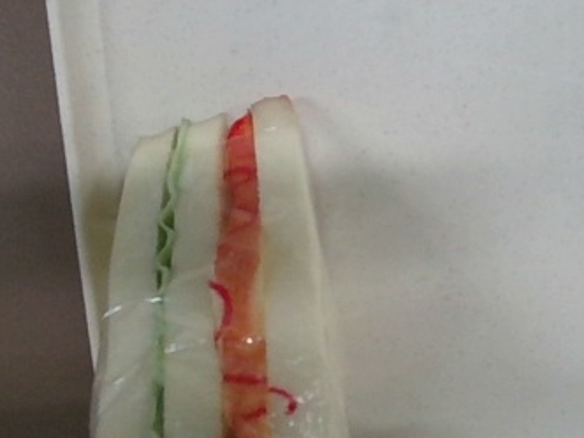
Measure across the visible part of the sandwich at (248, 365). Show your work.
Physical span ~ 5.5 cm
Opposite edges: (97, 365), (336, 365)
Apparent span = 336 - 97 = 239 px
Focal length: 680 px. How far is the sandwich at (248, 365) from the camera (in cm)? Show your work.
Depth = focal length * physical span / apparent span = 680 * 5.5 / 239 = 15.6 cm
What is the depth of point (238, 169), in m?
0.18
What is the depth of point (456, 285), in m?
0.20
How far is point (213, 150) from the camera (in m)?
0.19
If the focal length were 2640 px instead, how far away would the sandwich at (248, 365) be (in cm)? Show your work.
Depth = focal length * physical span / apparent span = 2640 * 5.5 / 239 = 60.8 cm
